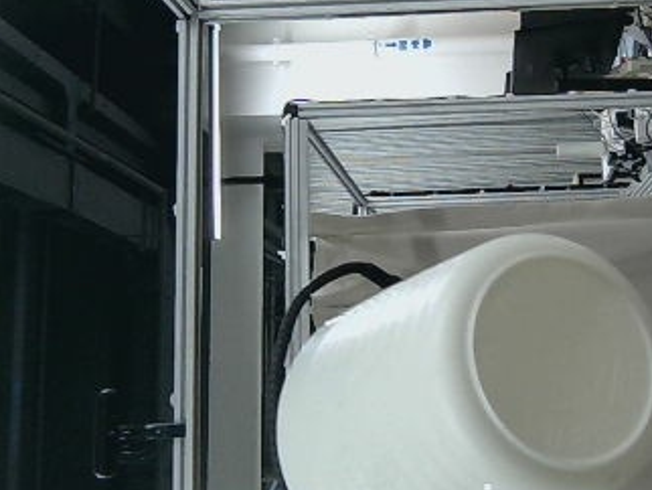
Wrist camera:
Which of the point at (189, 438) or the point at (397, 237) is the shorter distance from the camera? the point at (189, 438)
From the camera's point of view, is the point at (539, 476) more than 0.3 m away? True or false? False.
What's the 3D distance the point at (189, 438) to the point at (414, 436)? No need to be exact. Looks like 1.2 m.
